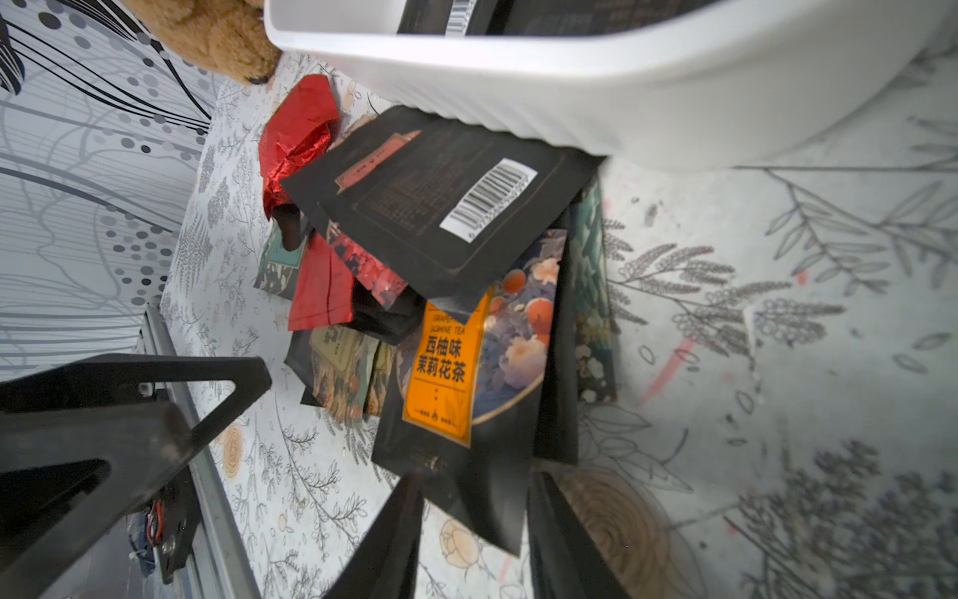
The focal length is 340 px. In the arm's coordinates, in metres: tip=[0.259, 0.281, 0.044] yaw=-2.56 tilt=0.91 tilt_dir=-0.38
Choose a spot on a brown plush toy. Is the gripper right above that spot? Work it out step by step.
Brown plush toy: pixel (214, 32)
Where the gripper would land: (485, 487)
Offset right in the image ≈ -0.262 m
Offset up in the image ≈ 0.306 m
Image right, in the arm's axes = (cos(yaw), sin(yaw)) = (cos(-2.56), sin(-2.56)) = (-0.836, -0.549)
Image up, in the arm's axes = (-sin(yaw), cos(yaw)) = (0.549, -0.836)
Move = offset right · image right + offset up · image up = -0.262 · (-0.836, -0.549) + 0.306 · (0.549, -0.836) = (0.387, -0.112) m
Goal = tip + move = (0.259, 0.281) + (0.387, -0.112) = (0.646, 0.169) m
Length of the move = √(0.387² + (-0.112)²) = 0.403 m
Lined up (within 0.02 m)? 0.403 ≥ 0.02, so no
